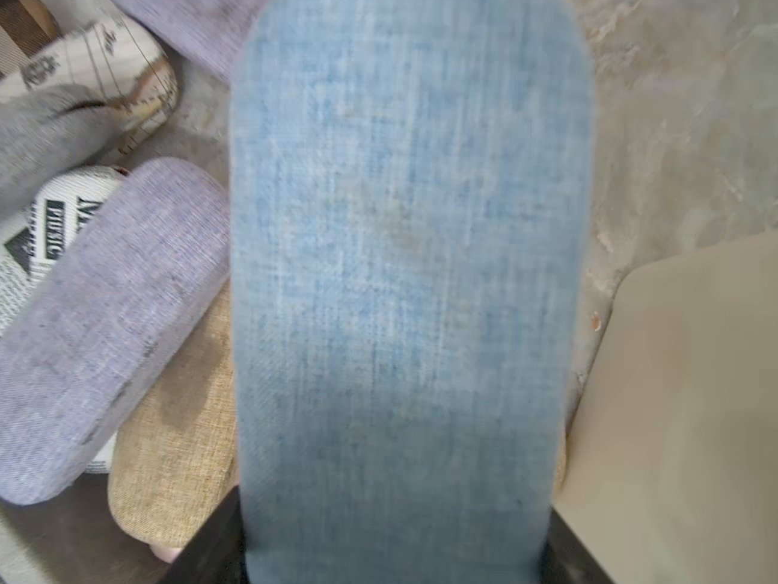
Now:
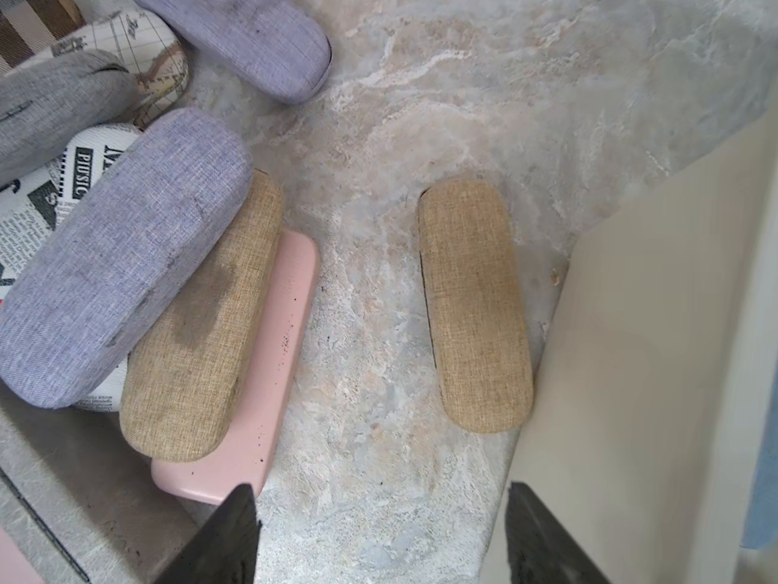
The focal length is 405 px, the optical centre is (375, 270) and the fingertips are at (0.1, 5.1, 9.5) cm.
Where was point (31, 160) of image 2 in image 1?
out of view
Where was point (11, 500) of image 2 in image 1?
out of view
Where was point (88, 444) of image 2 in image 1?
[82, 512]
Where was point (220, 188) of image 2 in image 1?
[202, 263]
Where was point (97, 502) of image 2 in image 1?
out of view
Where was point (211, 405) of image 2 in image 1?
[204, 491]
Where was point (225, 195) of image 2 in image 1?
[208, 270]
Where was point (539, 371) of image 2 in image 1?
[572, 430]
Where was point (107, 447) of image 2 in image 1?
[104, 511]
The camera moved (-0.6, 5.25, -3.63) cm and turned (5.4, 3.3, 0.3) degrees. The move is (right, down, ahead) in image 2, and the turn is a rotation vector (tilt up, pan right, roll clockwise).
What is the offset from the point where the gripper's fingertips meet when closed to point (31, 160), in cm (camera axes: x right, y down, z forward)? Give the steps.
Same point in image 1: out of view, so can't triangulate
Depth by eye: about 23.5 cm
Right of the camera: about -19.9 cm
Down from the camera: about -6.0 cm
From the fingertips = (right, down, depth) - fingertips = (-19.9, -6.0, 23.5) - (0.1, 5.1, 9.5) = (-20.0, -11.1, 14.0) cm
Between the fingers? no
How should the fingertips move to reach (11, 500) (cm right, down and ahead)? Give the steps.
Same point in image 1: out of view, so can't triangulate
Depth by eye: about 20.3 cm
Right of the camera: about -18.3 cm
Down from the camera: about 10.7 cm
From the fingertips = (right, down, depth) - fingertips = (-18.3, 10.7, 20.3) - (0.1, 5.1, 9.5) = (-18.4, 5.6, 10.8) cm
Between the fingers? no
